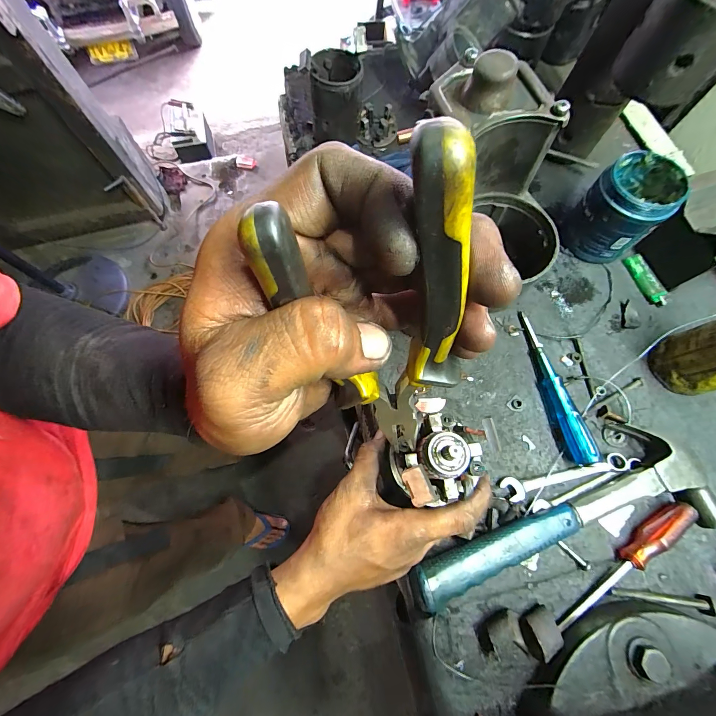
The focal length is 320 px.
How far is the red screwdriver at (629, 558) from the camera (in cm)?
32.5
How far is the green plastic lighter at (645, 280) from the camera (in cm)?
43.7
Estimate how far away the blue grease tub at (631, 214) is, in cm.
41.9
